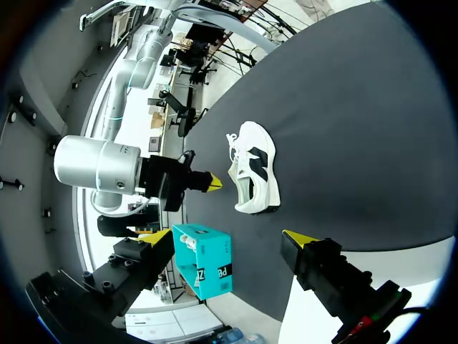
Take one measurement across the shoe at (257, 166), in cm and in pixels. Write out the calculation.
True span ≈ 12.5 cm
Edges: (229, 169), (273, 165)
Span in pixels = √((273 − 229)² + (169 − 165)²) = 44 px
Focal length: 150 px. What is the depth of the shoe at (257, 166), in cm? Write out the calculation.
Distance from the camera = focal length × true span / span in pixels = 150 × 12.5 / 44 = 42.6 cm
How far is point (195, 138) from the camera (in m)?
1.009
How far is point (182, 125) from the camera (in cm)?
253.3
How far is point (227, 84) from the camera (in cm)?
222.2
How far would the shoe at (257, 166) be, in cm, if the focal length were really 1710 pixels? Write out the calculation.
Distance from the camera = focal length × true span / span in pixels = 1710 × 12.5 / 44 = 485.8 cm
